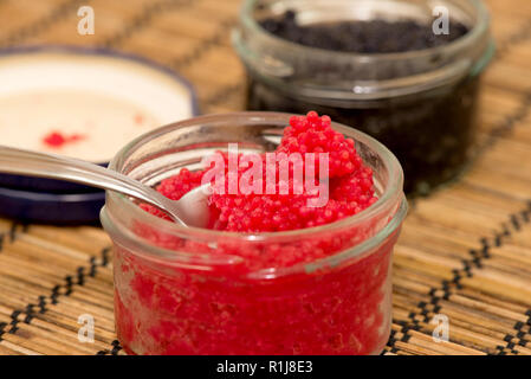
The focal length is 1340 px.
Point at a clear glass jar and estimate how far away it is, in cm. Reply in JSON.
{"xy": [235, 267], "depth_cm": 29.3}
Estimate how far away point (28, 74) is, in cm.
43.1
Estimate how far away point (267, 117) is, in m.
0.34
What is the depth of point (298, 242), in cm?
29.3
